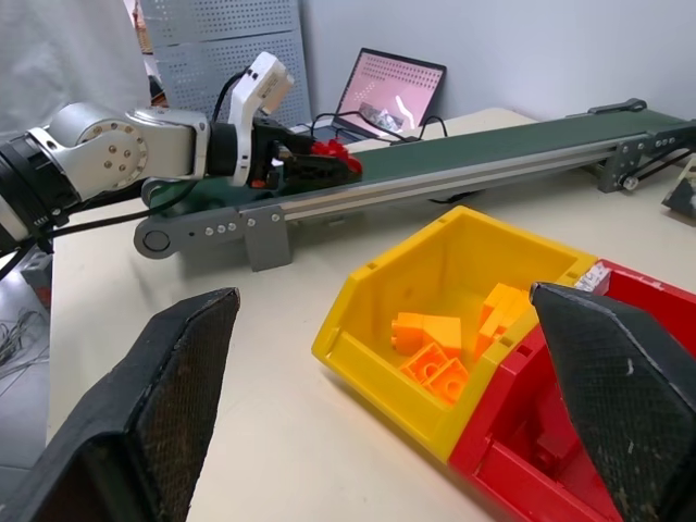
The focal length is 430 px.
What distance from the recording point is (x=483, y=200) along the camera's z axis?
0.544 m

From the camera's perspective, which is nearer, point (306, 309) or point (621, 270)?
point (621, 270)

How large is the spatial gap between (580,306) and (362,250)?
38.6cm

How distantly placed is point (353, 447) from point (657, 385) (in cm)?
24.9

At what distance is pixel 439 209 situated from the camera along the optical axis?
0.530m

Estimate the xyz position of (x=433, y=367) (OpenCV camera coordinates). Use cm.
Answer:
(6.2, 7.4, 29.6)

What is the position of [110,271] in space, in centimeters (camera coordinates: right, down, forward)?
(-25.6, 1.2, 46.6)

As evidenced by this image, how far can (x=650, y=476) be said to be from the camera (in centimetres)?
6.3

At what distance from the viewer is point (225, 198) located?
17.23 inches

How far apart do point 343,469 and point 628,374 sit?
9.37 inches

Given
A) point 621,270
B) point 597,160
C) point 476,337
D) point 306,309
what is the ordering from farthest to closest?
point 597,160 → point 306,309 → point 476,337 → point 621,270

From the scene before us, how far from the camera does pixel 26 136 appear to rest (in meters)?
0.321

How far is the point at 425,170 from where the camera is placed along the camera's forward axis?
46.7cm

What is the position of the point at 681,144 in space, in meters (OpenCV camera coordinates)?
(0.430, -0.148, 0.538)

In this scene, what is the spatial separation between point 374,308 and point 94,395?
27.3 centimetres

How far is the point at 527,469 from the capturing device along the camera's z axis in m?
0.217

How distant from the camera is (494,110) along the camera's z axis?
2.776 feet

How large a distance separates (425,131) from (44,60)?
0.722 meters

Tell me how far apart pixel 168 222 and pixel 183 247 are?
28mm

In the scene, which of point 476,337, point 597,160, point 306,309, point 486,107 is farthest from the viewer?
point 486,107

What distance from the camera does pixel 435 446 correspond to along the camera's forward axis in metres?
0.246

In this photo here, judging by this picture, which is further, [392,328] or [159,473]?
[392,328]

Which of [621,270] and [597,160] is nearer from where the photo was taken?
[621,270]
